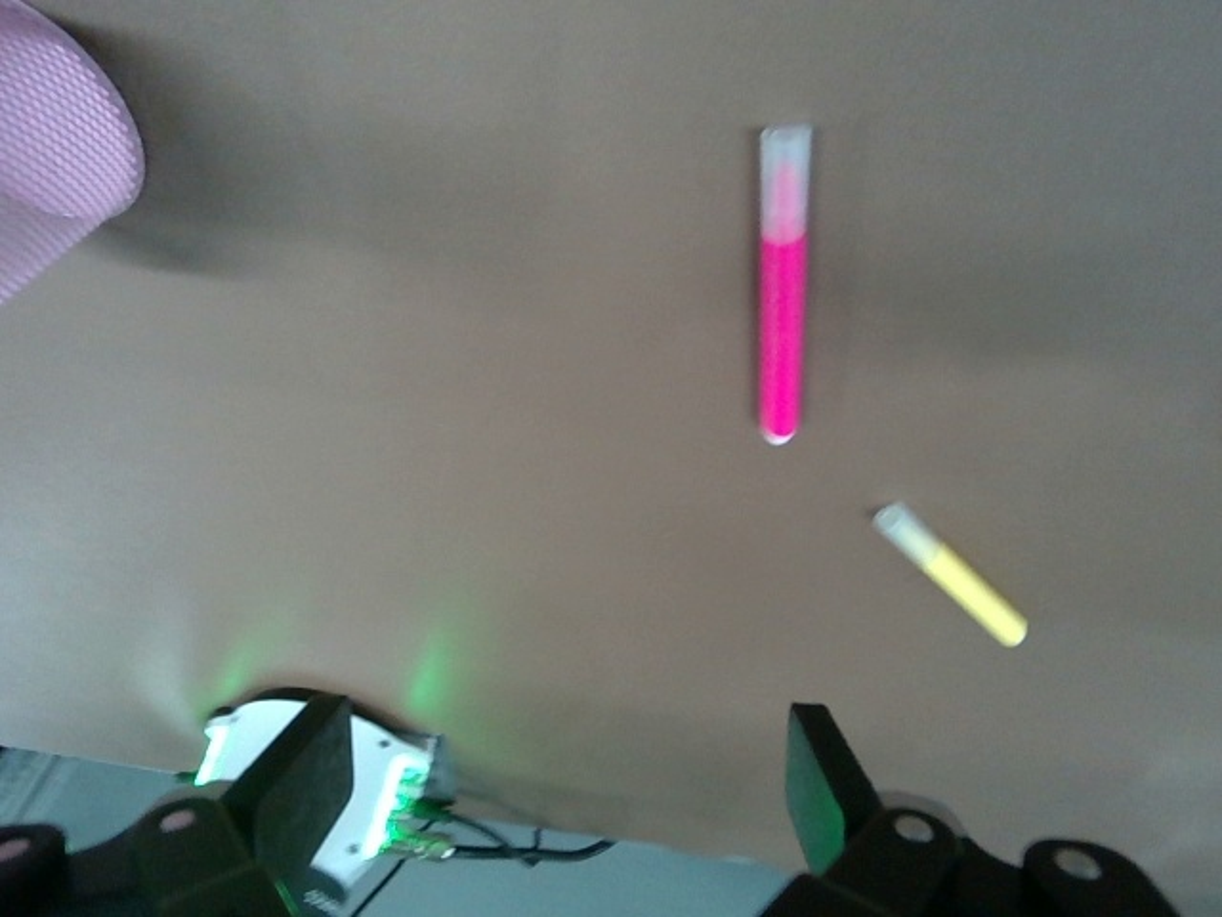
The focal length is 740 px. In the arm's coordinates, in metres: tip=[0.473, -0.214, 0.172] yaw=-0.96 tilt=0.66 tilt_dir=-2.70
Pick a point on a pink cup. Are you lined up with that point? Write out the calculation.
Pink cup: pixel (58, 161)
Spot straight below the gripper: (646, 318)
Gap right in the picture ≈ -0.187 m
Gap up in the picture ≈ 0.073 m
Picture right, in the arm's axes = (cos(yaw), sin(yaw)) = (cos(-0.96), sin(-0.96)) = (0.574, -0.819)
Picture up, in the arm's axes = (-sin(yaw), cos(yaw)) = (0.819, 0.574)
Move = gap right × picture right + gap up × picture up = -0.187 × (0.574, -0.819) + 0.073 × (0.819, 0.574) = (-0.048, 0.195) m
Target = tip + move = (0.473, -0.214) + (-0.048, 0.195) = (0.425, -0.019) m
Length of the move = √((-0.048)² + 0.195²) = 0.201 m
Lined up (within 0.02 m)? 0.201 ≥ 0.02, so no
